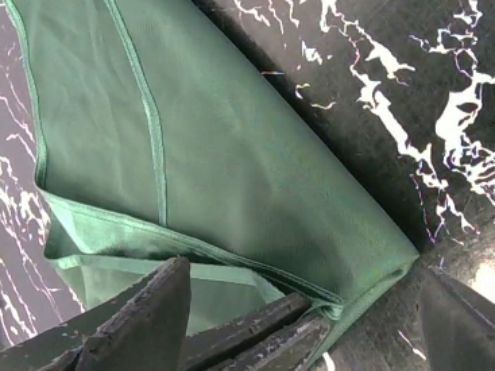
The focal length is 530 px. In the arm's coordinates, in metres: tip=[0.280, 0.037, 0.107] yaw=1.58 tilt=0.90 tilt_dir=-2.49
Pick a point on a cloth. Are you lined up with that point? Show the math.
Cloth: pixel (171, 151)
Where the gripper would land, going straight down: (436, 221)
Gap right in the picture ≈ -0.154 m
Gap up in the picture ≈ 0.024 m
Picture right, in the arm's axes = (cos(yaw), sin(yaw)) = (cos(1.58), sin(1.58)) = (-0.009, 1.000)
Picture up, in the arm's axes = (-sin(yaw), cos(yaw)) = (-1.000, -0.009)
Move = gap right × picture right + gap up × picture up = -0.154 × (-0.009, 1.000) + 0.024 × (-1.000, -0.009) = (-0.023, -0.154) m
Target = tip + move = (0.280, 0.037) + (-0.023, -0.154) = (0.257, -0.117) m
Length of the move = √((-0.023)² + (-0.154)²) = 0.156 m
Lined up (within 0.02 m)? 0.156 ≥ 0.02, so no
